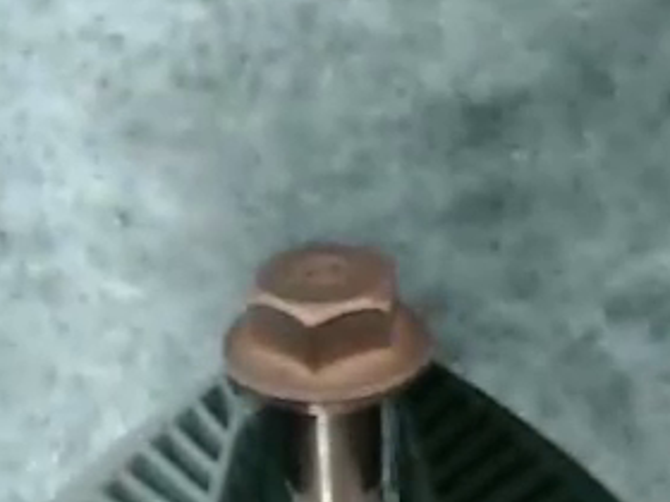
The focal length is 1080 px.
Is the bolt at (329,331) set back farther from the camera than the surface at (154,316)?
no

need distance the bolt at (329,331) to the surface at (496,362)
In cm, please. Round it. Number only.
3

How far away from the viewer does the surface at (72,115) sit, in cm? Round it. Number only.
12

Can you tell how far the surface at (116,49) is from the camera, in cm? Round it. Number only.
12

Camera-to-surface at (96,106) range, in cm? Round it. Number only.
12

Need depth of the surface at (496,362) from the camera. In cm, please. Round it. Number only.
13

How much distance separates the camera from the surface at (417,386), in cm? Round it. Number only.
12

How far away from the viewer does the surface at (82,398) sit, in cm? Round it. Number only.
13

